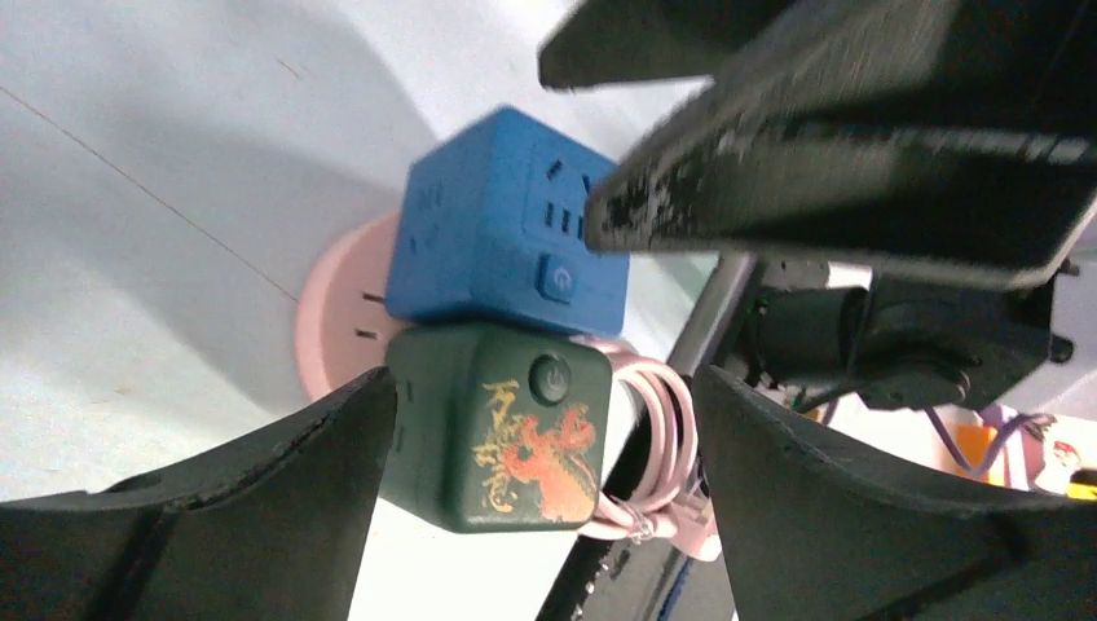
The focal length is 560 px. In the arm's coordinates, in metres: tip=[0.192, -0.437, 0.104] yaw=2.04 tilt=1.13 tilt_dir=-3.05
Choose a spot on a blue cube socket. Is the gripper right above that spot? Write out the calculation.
Blue cube socket: at (493, 259)
Spot straight below the gripper: (524, 377)
Offset right in the picture: about -0.011 m
Offset up in the picture: about 0.033 m
Picture right, in the arm's axes = (cos(yaw), sin(yaw)) = (cos(2.04), sin(2.04)) = (-0.452, 0.892)
Picture up, in the arm's axes = (-sin(yaw), cos(yaw)) = (-0.892, -0.452)
Move = offset right * picture right + offset up * picture up = -0.011 * (-0.452, 0.892) + 0.033 * (-0.892, -0.452) = (-0.024, -0.025) m
New position = tip + move = (0.192, -0.437) + (-0.024, -0.025) = (0.168, -0.462) m
Length of the move = sqrt((-0.024)^2 + (-0.025)^2) = 0.035 m
Lined up (within 0.02 m)? 0.035 >= 0.02, so no
